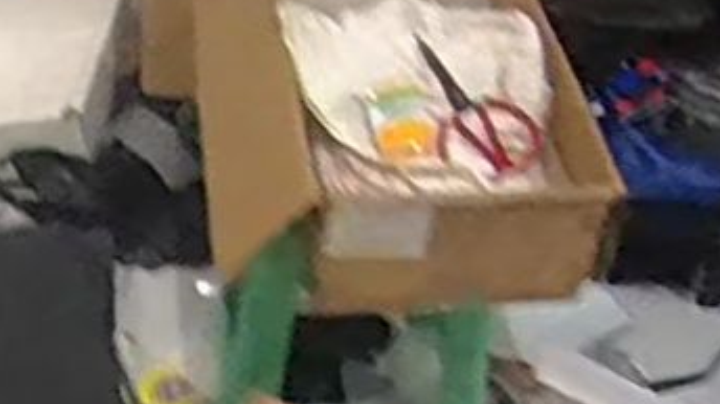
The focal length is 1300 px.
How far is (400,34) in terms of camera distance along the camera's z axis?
4.833 ft

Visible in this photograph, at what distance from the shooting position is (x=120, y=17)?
2.239 meters

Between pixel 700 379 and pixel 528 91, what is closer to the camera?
pixel 528 91

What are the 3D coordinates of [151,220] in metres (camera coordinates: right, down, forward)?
(-0.323, 0.029, 2.002)

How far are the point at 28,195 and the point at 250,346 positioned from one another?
61.1cm

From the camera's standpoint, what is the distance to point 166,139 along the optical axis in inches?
81.16

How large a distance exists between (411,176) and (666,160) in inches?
30.59

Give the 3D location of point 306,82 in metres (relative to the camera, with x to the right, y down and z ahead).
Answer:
(-0.057, -0.127, 1.393)

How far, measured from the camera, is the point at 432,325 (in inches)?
72.62

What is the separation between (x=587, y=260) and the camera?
1389 mm

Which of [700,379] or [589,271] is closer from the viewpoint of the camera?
[589,271]

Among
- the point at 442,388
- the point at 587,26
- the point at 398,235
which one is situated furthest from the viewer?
the point at 587,26

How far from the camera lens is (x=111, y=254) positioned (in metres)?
1.967

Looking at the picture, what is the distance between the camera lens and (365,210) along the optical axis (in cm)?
126.0

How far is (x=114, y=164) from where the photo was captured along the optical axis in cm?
200.1

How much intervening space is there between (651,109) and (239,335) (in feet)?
2.614

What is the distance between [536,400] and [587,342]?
0.477ft

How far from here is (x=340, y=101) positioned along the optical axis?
1390 mm

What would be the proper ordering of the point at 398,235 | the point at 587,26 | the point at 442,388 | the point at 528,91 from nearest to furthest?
1. the point at 398,235
2. the point at 528,91
3. the point at 442,388
4. the point at 587,26

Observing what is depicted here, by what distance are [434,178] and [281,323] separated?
26.1cm

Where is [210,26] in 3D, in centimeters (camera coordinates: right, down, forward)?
(-17.6, -20.6, 152.2)

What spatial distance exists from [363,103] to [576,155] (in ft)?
0.746
